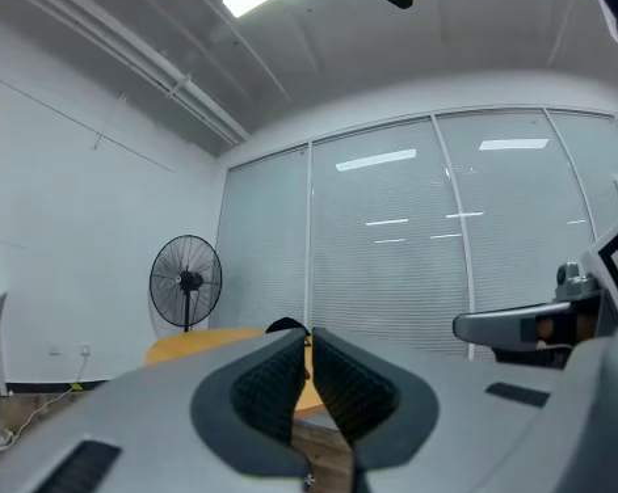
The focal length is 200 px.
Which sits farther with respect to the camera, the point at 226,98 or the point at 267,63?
the point at 226,98

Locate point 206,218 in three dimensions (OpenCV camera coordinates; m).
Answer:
(-1.145, -0.310, 2.058)

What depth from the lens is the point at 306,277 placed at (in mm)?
1450

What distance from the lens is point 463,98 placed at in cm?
111.7

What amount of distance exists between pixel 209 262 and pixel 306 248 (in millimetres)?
879

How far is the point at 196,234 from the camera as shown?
192.0cm

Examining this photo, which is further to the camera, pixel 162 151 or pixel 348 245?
pixel 162 151

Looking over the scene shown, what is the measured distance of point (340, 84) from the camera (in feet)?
5.465

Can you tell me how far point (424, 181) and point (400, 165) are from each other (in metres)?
0.208

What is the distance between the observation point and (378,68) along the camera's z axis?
1.514m

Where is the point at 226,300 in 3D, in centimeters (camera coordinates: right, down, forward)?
(-77.1, 51.6, 175.2)

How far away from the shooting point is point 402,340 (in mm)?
1102

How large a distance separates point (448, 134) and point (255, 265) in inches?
73.06

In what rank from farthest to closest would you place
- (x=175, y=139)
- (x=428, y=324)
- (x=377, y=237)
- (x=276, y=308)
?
1. (x=175, y=139)
2. (x=276, y=308)
3. (x=377, y=237)
4. (x=428, y=324)

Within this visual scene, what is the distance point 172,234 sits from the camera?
5.567 feet

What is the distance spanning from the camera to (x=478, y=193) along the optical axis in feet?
3.370

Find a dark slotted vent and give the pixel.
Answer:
(70, 489)

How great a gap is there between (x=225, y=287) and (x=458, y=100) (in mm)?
2615
